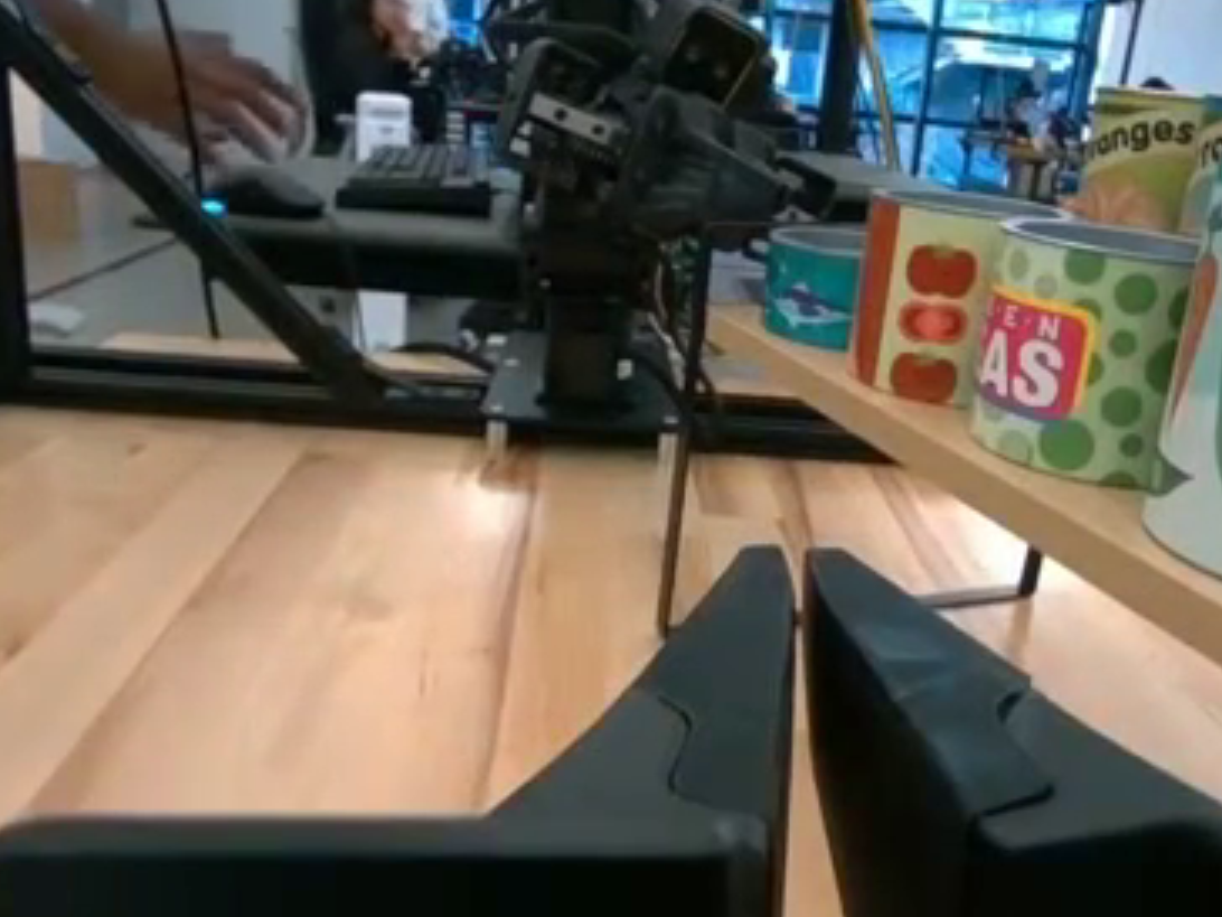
The red-and-white label has a depth from the camera of 0.277 metres.
A gripper closing on the red-and-white label needs an opening of about 0.028 metres.
The distance from the red-and-white label at [1035, 344] to the short blue-grey-topped can at [814, 270] is 0.117 metres.
